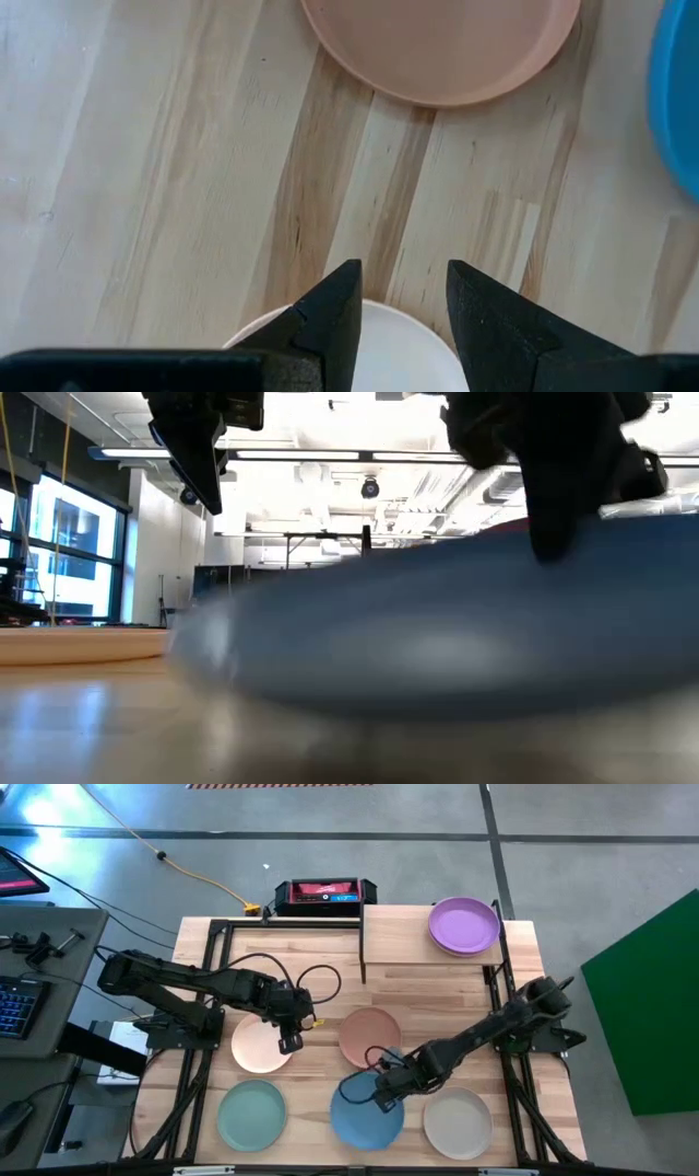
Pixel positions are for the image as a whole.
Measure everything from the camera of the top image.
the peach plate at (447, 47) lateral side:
right
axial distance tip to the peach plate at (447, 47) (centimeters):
18.4
